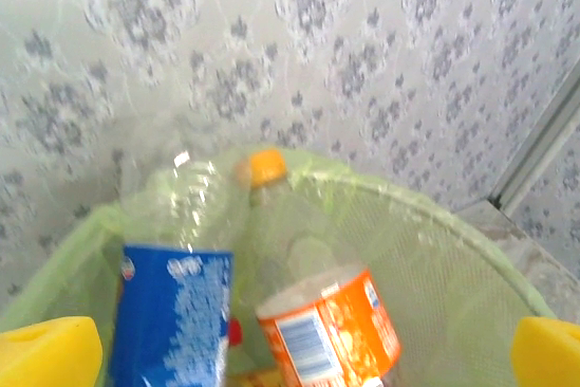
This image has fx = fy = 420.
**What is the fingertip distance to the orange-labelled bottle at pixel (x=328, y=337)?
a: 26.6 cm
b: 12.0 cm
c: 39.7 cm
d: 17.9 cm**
b

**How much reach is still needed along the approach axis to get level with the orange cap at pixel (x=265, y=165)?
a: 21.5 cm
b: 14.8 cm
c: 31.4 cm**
b

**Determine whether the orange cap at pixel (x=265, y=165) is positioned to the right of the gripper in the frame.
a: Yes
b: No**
b

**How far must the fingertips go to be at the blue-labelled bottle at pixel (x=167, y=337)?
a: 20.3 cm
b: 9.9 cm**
b

